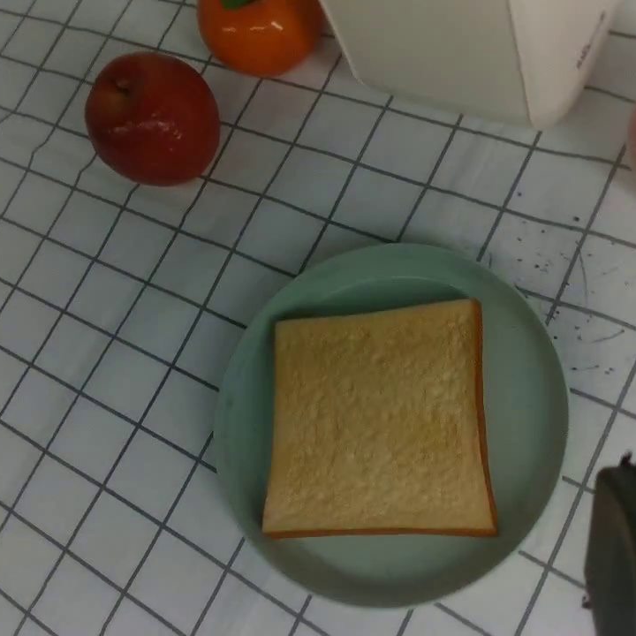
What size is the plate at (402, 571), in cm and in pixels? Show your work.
True size ≈ 18.9 cm
Edges: (300, 585), (482, 267)
Size in pixels = sqrt((482 - 300)^2 + (585 - 267)^2) = 366 px
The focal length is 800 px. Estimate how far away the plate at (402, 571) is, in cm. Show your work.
Depth = focal length * true size / size in pixels = 800 * 18.9 / 366 = 41.3 cm
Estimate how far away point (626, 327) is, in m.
0.41
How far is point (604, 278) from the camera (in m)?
0.42
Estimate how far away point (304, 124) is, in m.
0.53
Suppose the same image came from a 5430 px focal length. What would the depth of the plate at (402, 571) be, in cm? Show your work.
Depth = focal length * true size / size in pixels = 5430 * 18.9 / 366 = 280.4 cm
